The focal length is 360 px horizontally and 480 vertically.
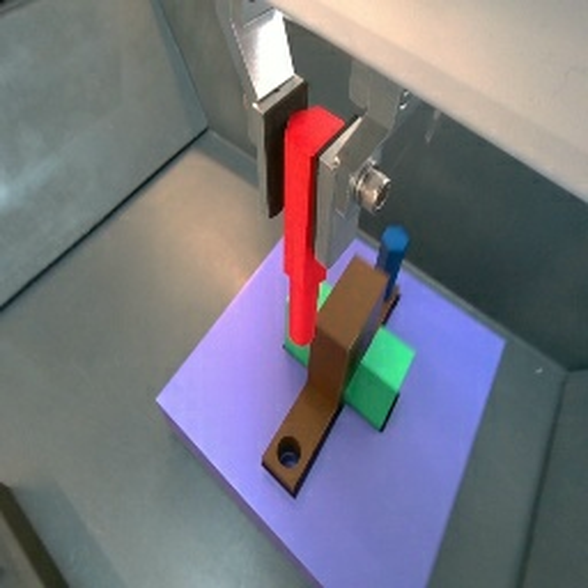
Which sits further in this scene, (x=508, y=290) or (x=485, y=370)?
(x=508, y=290)

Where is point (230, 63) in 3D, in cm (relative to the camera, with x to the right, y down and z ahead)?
(-7.5, -23.0, 47.3)

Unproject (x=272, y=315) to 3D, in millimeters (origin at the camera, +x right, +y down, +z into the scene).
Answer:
(-15, 16, 343)

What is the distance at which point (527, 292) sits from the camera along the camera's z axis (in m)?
0.372

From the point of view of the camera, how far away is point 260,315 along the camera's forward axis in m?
0.343

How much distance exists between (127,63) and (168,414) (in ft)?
1.288

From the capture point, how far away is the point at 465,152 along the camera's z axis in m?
0.359

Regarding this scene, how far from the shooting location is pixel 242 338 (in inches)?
13.04

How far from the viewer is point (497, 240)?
371 mm

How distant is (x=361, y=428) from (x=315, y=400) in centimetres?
4.2

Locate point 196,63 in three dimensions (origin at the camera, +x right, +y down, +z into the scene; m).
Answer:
(-0.133, -0.254, 0.522)

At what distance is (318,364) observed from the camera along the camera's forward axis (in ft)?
0.891

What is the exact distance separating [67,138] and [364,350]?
41.8 cm

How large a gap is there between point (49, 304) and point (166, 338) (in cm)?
14.6

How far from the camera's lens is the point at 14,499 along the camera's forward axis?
312mm

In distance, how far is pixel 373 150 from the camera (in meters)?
0.108

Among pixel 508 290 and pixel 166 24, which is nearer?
pixel 508 290

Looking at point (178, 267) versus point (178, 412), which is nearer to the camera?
point (178, 412)

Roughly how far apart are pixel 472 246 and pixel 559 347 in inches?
4.66

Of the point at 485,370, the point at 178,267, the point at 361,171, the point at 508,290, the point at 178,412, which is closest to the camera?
the point at 361,171

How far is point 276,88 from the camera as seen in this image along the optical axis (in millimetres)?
129

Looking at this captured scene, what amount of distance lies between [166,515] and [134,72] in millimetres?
437

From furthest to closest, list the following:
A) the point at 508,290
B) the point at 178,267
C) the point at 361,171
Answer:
the point at 178,267, the point at 508,290, the point at 361,171
